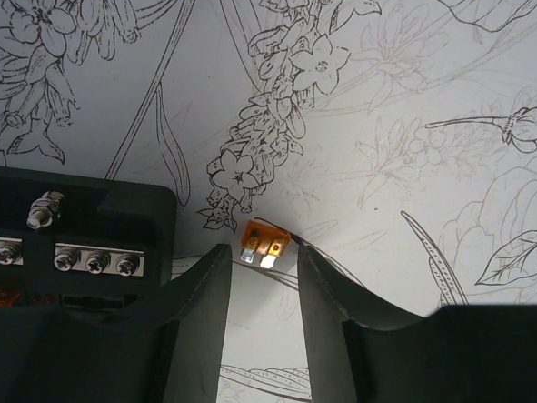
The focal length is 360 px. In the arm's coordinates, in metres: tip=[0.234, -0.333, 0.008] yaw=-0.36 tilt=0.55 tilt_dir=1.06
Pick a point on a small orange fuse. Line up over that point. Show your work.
Small orange fuse: at (263, 240)
Spot straight below the gripper: (250, 248)
Gap right in the image ≈ 0.006 m
Gap up in the image ≈ 0.003 m
Image right, in the arm's axes = (cos(yaw), sin(yaw)) = (cos(-0.36), sin(-0.36)) = (0.936, -0.352)
Image up, in the arm's axes = (-sin(yaw), cos(yaw)) = (0.352, 0.936)
Move = gap right × image right + gap up × image up = 0.006 × (0.936, -0.352) + 0.003 × (0.352, 0.936) = (0.007, 0.001) m
Goal = tip + move = (0.234, -0.333) + (0.007, 0.001) = (0.241, -0.332) m
Distance to move = √(0.007² + 0.001²) = 0.007 m
Lined up to begin with (within 0.02 m)? 0.007 < 0.02, so yes
